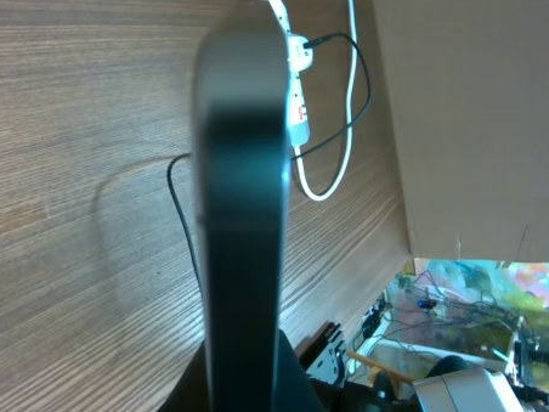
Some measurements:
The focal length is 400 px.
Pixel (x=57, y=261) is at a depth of 33.7 centimeters.
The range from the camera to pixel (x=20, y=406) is 31.0 centimeters.
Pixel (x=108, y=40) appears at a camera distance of 38.0 centimeters.
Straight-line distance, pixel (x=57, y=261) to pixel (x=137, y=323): 10.8 centimeters.
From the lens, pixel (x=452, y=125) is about 83.2 centimeters away.
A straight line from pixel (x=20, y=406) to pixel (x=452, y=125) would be 84.5 centimeters long.
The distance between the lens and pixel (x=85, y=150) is 36.0 centimeters.
